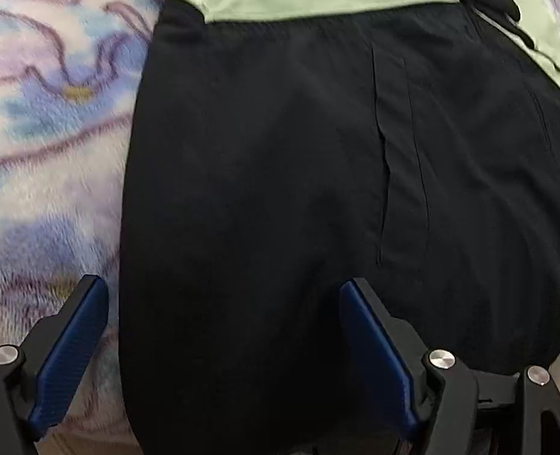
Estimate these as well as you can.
Q: For the point at [508, 51] and the point at [422, 77], which is farther from the camera?
A: Of the pair the point at [508, 51] and the point at [422, 77], the one farther out is the point at [508, 51].
Q: How far off is the point at [431, 333] from whoever took this picture? Answer in cm.
A: The camera depth at the point at [431, 333] is 13.9 centimeters.
Q: closest to cam between the point at [181, 72] and the point at [41, 136]?
A: Weighing the point at [181, 72] against the point at [41, 136] for camera distance, the nearer is the point at [41, 136].
Q: Need depth of the point at [273, 310] from the camera. Answer in cm.
A: The camera depth at the point at [273, 310] is 11.6 centimeters.
